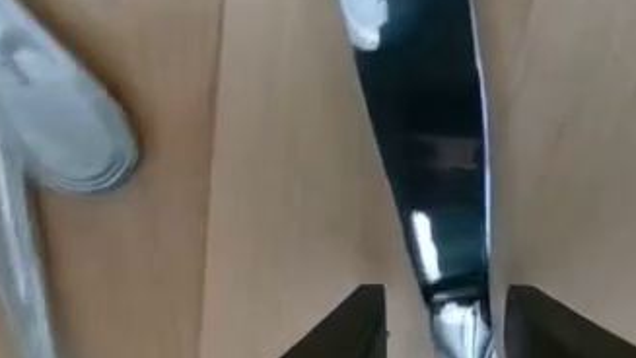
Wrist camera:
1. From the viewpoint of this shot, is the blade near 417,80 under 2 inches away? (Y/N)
N.
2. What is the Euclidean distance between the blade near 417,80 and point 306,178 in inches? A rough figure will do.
1
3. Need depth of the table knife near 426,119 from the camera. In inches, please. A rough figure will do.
4
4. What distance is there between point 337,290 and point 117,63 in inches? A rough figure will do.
2
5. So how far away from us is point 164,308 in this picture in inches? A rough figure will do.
5
